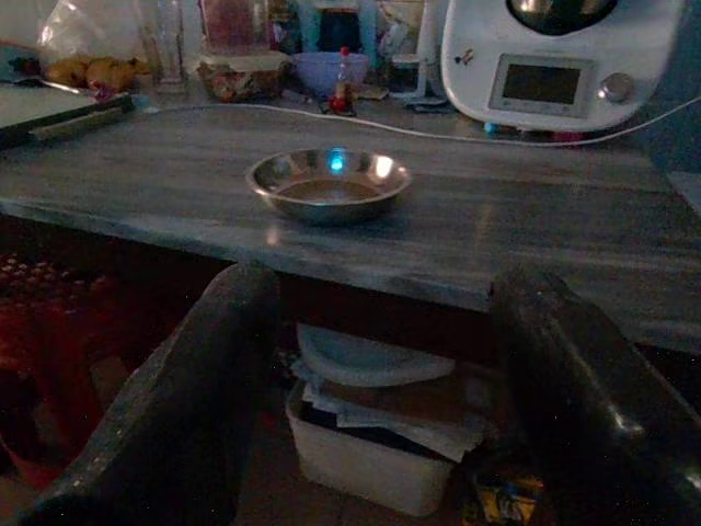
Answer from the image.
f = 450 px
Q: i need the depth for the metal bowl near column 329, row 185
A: In camera coordinates, the metal bowl near column 329, row 185 has a depth of 15.8 inches.
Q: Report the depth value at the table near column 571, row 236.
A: The picture puts the table near column 571, row 236 at a depth of 13.6 inches.
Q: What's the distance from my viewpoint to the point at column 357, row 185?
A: In camera coordinates, the point at column 357, row 185 has a depth of 15.7 inches.
